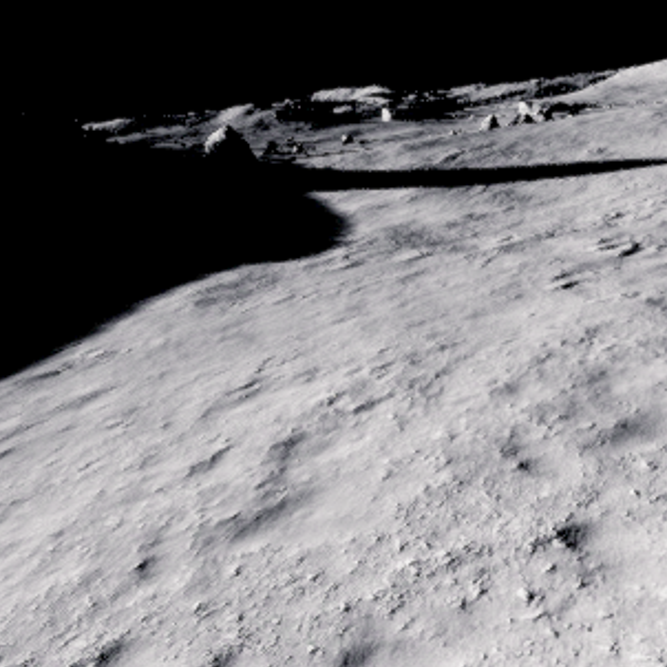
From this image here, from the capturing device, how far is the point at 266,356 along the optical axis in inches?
550

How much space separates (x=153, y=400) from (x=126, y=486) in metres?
3.31

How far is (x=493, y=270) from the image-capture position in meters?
18.0

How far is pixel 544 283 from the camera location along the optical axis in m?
15.7

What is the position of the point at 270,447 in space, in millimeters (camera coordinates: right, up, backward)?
(-926, -1560, -9757)

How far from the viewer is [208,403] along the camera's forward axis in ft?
39.3

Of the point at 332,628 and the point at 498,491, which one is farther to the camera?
the point at 498,491

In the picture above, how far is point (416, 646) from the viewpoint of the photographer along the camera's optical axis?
18.4ft

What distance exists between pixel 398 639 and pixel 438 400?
467 centimetres

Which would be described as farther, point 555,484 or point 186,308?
point 186,308

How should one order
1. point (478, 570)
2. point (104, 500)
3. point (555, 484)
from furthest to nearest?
point (104, 500) > point (555, 484) > point (478, 570)

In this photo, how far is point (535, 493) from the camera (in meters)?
7.32

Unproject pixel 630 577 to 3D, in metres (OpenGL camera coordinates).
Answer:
(2.18, -1.84, -5.90)

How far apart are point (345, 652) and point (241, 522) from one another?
2573mm

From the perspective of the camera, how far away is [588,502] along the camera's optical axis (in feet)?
23.1

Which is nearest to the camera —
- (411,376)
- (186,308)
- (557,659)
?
(557,659)

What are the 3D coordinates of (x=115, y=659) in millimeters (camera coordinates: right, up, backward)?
(-1938, -2860, -6106)

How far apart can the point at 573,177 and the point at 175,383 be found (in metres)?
25.8

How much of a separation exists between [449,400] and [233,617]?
466cm

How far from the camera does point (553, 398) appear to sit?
9.52 meters

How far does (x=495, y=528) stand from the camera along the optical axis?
22.6ft

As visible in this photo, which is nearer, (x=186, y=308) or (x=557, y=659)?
(x=557, y=659)

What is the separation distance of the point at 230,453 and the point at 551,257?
11.5 meters
